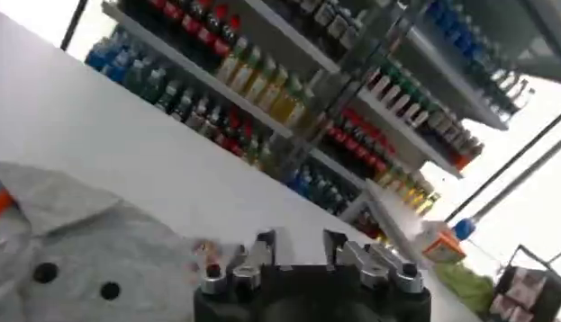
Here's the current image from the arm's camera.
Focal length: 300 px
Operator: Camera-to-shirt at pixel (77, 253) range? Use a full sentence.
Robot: Seen from the camera, the shirt at pixel (77, 253) lies at a depth of 0.250m.
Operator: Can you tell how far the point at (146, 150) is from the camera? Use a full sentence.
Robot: The point at (146, 150) has a depth from the camera of 0.430m.
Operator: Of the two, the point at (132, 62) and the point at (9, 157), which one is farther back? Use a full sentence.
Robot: Between the point at (9, 157) and the point at (132, 62), the one that lies farther from the camera is the point at (132, 62).
